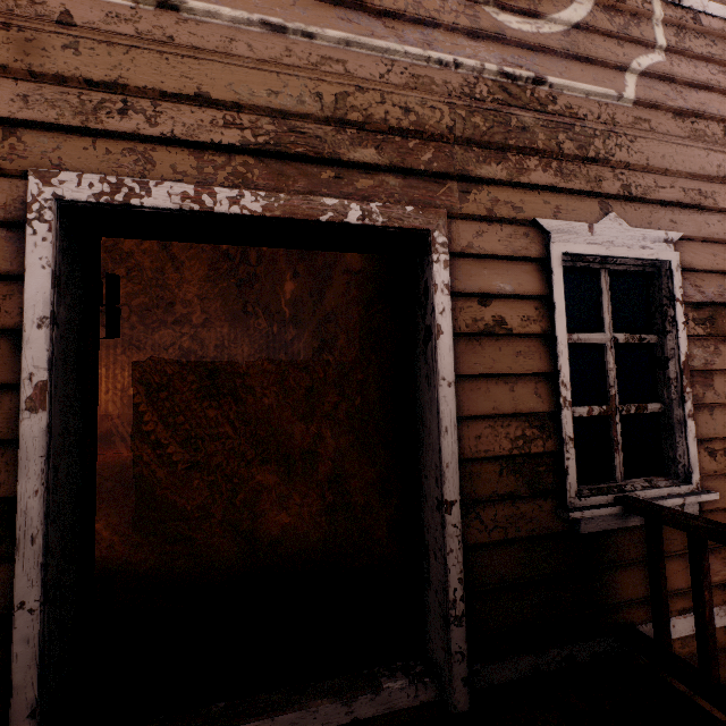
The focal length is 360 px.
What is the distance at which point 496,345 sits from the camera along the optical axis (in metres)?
1.94

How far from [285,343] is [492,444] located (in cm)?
1213

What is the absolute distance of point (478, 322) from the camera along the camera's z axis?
1.92 m

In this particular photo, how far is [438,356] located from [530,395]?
633mm

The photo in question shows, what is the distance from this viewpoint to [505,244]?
1.99 meters

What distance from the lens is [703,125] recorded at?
8.09 ft

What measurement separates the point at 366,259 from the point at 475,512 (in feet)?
8.34

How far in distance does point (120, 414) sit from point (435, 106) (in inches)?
526

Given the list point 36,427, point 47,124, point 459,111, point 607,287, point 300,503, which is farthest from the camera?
point 300,503

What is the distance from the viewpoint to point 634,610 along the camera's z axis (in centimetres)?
203

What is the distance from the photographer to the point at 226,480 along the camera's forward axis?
150 inches

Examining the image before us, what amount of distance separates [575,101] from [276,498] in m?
4.16

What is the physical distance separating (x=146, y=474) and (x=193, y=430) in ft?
1.93

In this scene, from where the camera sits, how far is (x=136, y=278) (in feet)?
25.6

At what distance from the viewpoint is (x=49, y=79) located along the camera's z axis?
1.52 metres

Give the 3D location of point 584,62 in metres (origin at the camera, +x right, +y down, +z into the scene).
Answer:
(1.37, -1.86, 2.25)

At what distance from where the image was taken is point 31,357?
1.33m

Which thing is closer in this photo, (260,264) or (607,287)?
(607,287)

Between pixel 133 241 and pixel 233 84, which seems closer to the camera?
pixel 233 84

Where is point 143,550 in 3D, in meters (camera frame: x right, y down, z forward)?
(-2.05, 1.76, 3.39)

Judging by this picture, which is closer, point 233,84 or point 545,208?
point 233,84

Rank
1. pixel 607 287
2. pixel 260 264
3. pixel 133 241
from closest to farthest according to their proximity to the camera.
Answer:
1. pixel 607 287
2. pixel 133 241
3. pixel 260 264

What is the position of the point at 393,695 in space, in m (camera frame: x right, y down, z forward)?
(0.14, 1.52, 1.66)
